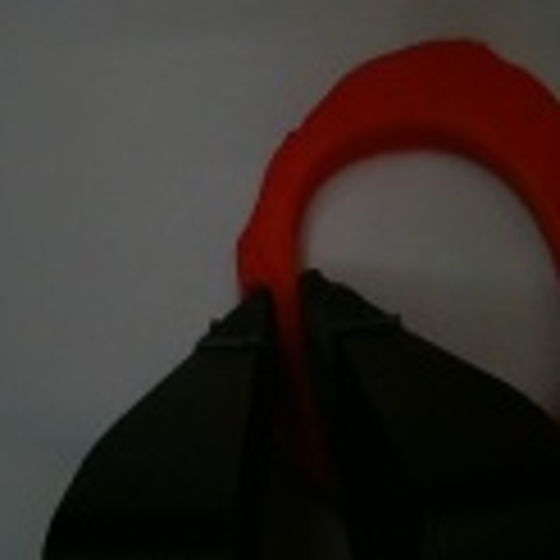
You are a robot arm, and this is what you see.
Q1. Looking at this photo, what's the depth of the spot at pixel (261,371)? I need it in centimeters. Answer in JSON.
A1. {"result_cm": 11.5}

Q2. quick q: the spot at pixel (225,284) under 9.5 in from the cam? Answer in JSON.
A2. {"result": true}

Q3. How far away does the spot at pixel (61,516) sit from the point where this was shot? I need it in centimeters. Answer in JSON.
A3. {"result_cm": 7.6}

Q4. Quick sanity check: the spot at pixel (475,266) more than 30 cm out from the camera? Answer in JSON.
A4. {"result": false}

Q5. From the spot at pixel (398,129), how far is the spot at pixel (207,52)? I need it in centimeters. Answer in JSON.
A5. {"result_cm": 4.8}

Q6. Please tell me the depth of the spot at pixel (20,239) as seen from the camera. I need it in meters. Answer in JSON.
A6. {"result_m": 0.163}

